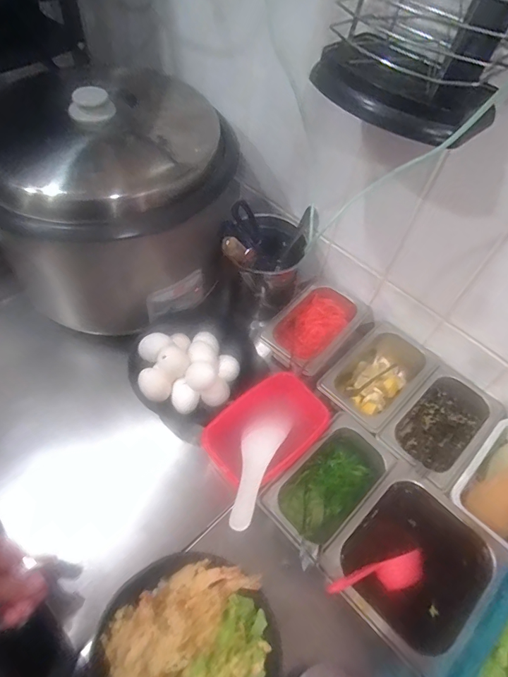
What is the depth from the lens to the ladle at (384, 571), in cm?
45.5
